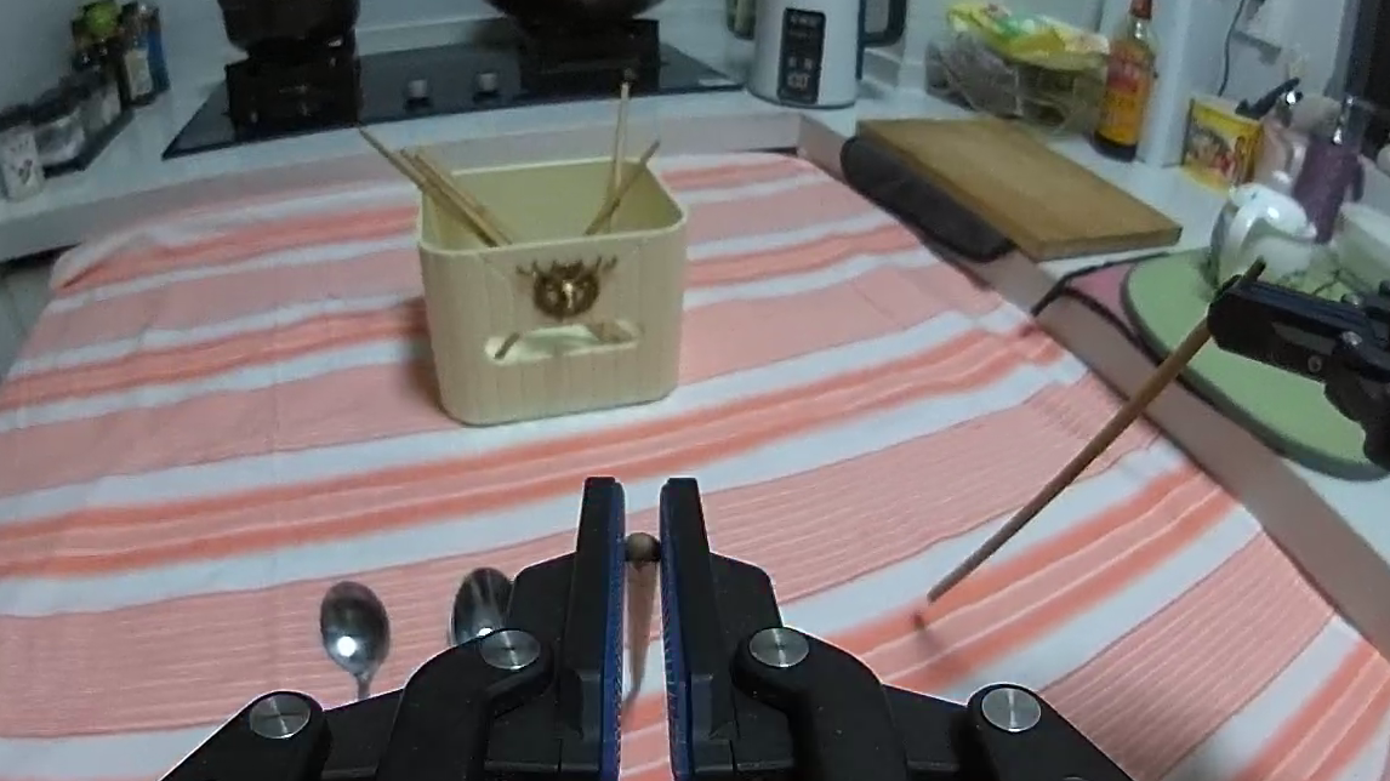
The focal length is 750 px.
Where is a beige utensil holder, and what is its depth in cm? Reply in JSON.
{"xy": [563, 320], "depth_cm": 44.3}
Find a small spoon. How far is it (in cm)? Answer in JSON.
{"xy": [353, 621], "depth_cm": 31.5}
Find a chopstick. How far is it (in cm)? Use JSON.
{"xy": [1196, 336], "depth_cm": 18.5}
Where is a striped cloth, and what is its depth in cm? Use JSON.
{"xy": [212, 435], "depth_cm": 44.1}
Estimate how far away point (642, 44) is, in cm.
104.1
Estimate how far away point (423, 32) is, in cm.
123.5
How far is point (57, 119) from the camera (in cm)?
71.9
